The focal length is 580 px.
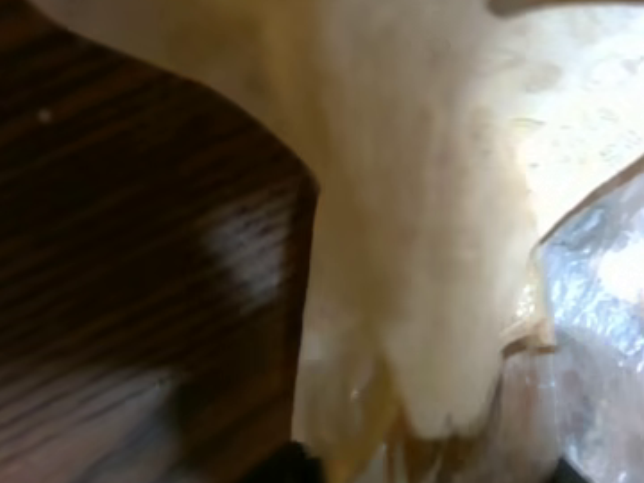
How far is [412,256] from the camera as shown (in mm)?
87

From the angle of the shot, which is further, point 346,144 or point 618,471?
point 618,471

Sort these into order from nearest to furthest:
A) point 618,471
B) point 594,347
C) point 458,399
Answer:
point 458,399
point 594,347
point 618,471

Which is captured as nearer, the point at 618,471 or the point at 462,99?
the point at 462,99

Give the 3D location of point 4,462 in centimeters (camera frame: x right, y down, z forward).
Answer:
(-5.0, 3.6, 10.0)

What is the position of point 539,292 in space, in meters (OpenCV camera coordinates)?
(0.041, 0.010, 0.105)

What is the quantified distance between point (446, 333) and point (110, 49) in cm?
5.8

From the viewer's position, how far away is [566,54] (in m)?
0.089

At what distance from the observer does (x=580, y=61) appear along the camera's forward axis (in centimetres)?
9.0

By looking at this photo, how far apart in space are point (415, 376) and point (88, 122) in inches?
2.20

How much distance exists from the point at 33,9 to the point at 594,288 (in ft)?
0.340

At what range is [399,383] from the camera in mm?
84

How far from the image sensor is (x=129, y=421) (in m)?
0.103

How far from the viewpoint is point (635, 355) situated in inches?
4.92

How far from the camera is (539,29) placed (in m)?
0.086

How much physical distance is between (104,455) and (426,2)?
9.0cm

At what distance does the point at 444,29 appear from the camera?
0.081 meters

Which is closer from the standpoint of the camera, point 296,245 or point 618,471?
point 296,245

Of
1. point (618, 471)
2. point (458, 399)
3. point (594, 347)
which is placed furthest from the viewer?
point (618, 471)

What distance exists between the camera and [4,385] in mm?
95

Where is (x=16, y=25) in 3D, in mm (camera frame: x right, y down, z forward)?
(-35, -25, 75)

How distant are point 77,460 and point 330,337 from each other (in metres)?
0.048
